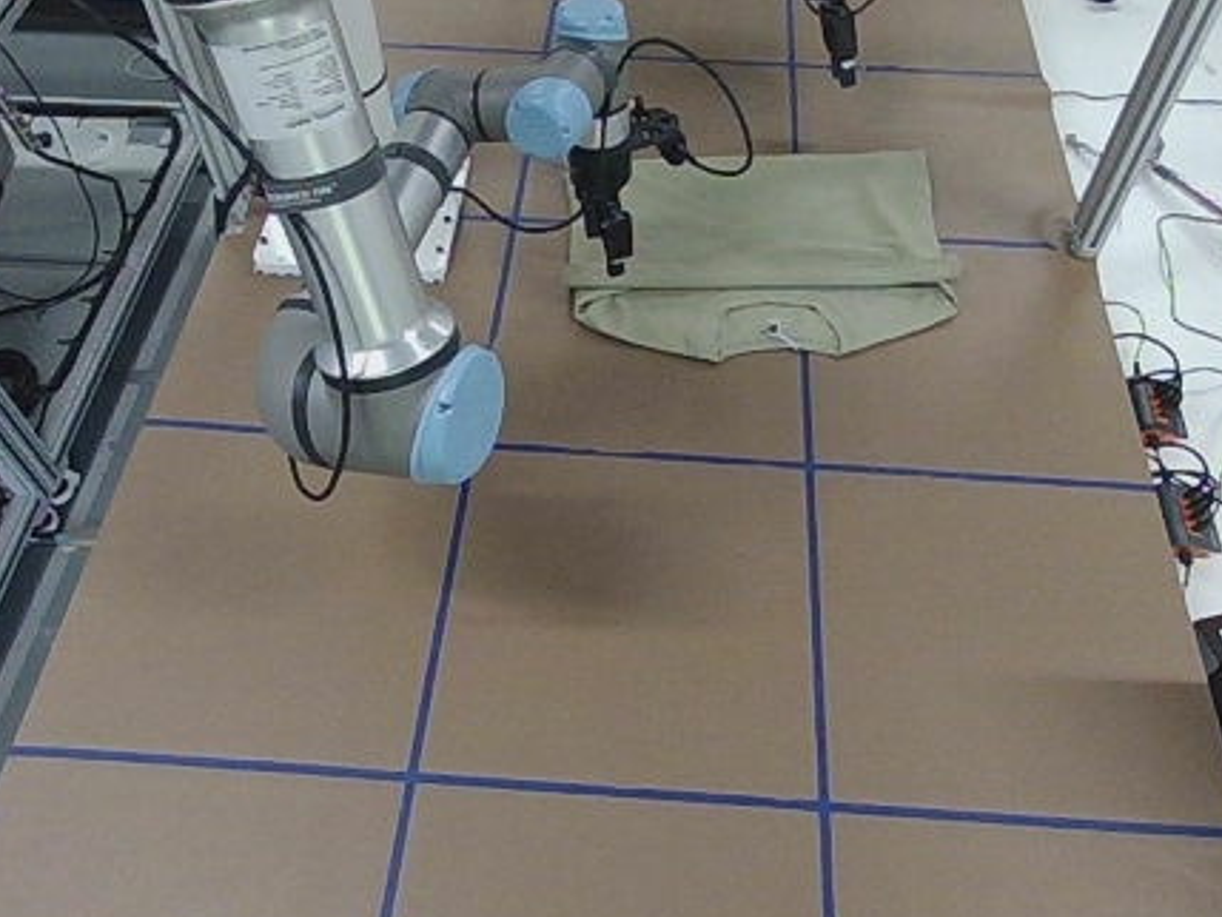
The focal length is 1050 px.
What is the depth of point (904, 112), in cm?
162.7
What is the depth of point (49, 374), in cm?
224.2
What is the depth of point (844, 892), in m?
0.96
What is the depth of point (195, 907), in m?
0.95
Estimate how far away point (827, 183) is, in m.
1.51
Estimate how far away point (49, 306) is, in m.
2.35
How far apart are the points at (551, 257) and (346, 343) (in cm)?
67.4
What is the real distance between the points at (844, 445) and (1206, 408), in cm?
55.0
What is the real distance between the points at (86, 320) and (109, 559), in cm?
139.6
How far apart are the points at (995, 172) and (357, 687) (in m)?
1.16
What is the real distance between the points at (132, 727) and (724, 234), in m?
0.95
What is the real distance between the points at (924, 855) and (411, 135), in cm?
85.9
